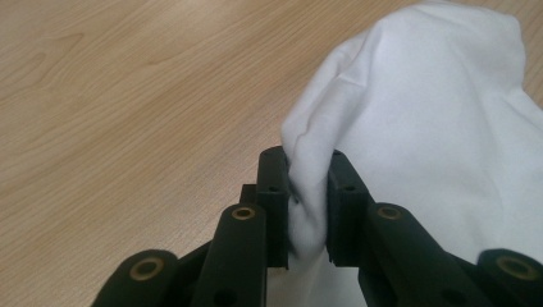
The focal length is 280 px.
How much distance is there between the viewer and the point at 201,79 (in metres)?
0.163

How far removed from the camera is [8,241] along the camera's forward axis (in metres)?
0.129

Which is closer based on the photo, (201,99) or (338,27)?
(201,99)

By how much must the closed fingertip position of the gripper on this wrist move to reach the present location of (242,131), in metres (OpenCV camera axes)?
(-0.026, -0.020, 0.038)

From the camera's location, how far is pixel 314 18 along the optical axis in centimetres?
18.2

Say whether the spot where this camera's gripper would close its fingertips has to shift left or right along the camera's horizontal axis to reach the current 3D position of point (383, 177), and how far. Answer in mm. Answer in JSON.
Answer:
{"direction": "right", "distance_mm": 30}

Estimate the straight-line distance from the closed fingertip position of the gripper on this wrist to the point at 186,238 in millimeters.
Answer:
62

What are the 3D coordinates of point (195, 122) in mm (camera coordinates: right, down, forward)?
(-42, -17, 153)

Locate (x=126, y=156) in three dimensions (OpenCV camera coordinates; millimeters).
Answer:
(-77, 2, 145)

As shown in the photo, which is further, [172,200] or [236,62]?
[236,62]

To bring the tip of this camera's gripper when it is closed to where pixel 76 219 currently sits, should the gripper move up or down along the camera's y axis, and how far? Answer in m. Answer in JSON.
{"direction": "down", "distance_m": 0.024}

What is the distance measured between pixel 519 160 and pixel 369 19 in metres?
0.121

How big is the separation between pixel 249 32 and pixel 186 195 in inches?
4.29

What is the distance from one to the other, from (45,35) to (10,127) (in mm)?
65

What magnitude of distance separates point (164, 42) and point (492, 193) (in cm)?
18.4

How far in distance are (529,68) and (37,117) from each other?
0.289 metres

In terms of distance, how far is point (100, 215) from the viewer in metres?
0.134

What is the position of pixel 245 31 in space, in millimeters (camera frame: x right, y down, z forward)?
(-17, -78, 177)

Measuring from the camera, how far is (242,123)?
153 mm

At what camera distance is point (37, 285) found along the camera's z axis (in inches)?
4.82

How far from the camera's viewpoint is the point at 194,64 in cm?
16.7

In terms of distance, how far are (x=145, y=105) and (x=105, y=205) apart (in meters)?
0.058

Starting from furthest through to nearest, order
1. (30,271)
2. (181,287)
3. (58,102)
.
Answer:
(58,102), (30,271), (181,287)

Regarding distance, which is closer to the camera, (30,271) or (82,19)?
(30,271)

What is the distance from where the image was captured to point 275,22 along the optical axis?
180mm

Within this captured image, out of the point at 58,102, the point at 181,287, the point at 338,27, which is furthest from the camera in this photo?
the point at 338,27

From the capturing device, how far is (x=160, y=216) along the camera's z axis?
0.134m
